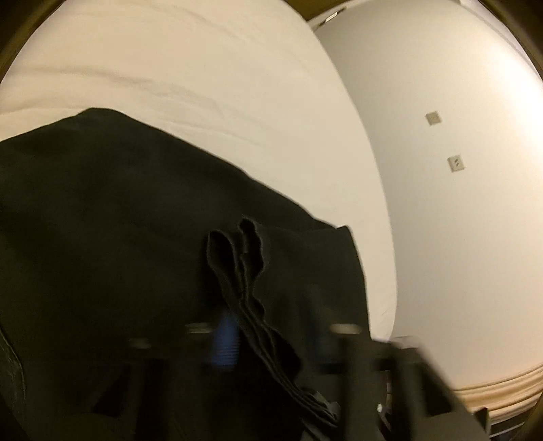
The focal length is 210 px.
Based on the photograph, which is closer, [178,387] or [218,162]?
[178,387]

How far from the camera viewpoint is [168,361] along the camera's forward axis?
0.198ft

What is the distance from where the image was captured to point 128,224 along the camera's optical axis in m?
0.122

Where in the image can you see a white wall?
(457, 203)

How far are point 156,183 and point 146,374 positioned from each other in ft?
0.422

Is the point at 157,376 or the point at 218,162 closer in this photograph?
the point at 157,376

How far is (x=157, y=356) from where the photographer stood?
0.202 feet

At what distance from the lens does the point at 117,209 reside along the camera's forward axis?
0.119 m

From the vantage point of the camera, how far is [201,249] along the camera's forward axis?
0.472ft

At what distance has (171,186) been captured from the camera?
0.469 ft

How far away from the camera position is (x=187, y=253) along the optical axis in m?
0.138

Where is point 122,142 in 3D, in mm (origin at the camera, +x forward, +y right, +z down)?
(121, -115, -71)

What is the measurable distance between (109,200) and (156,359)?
0.381 feet

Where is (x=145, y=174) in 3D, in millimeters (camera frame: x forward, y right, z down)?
(133, -94, -45)

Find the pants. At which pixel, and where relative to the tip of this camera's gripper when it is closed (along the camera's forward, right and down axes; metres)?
(111, 220), offset (-0.015, -0.111, -0.044)

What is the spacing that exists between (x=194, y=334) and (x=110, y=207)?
11.0 cm

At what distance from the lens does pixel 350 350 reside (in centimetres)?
6.9

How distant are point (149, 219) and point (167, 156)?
0.173 feet
